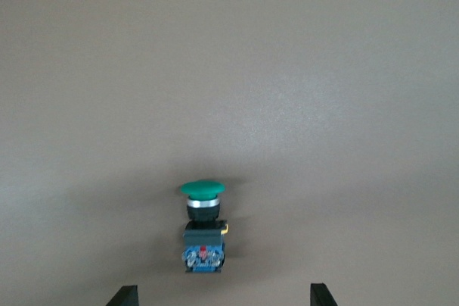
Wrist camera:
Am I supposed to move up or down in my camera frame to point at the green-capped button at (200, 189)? Up, toward the green-capped button at (200, 189).
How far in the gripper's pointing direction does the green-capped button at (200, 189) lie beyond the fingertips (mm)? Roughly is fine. 94mm from the fingertips.
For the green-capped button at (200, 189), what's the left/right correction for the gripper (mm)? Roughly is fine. Looks like 25mm to the left.
